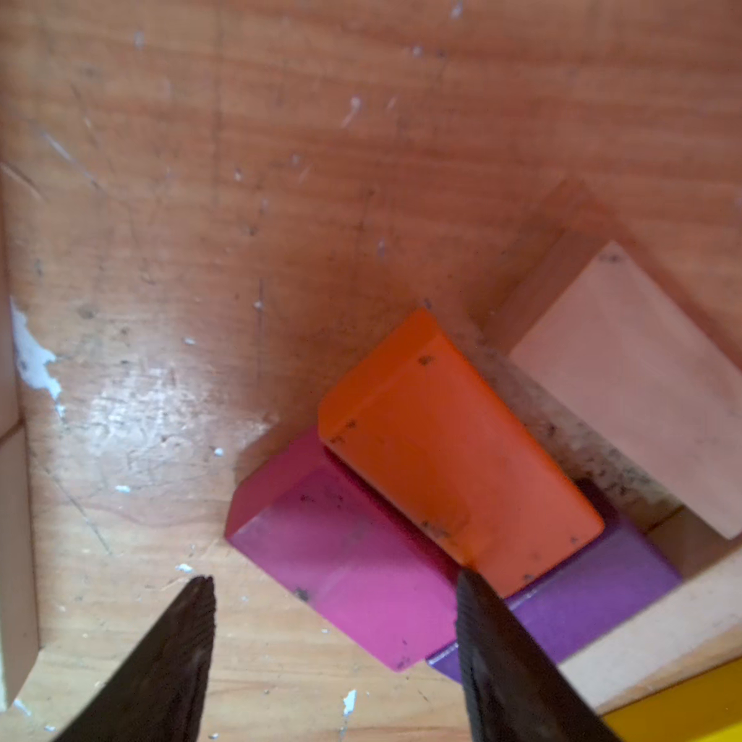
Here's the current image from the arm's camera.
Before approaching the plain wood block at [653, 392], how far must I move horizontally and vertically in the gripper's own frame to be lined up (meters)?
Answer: right 0.060, up 0.048
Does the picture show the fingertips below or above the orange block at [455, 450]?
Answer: below
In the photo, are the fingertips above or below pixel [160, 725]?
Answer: above
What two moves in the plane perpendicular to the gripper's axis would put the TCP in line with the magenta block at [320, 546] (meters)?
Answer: left 0.004, up 0.017
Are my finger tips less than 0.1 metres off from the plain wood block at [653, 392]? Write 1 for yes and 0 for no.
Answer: 1
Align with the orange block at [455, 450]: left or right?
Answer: right
